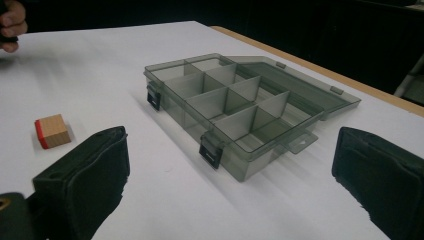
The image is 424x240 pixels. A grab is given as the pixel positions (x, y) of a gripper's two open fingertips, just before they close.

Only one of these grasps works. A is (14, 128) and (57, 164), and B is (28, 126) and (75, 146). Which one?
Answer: B

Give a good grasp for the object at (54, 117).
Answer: [[26, 141], [78, 126]]

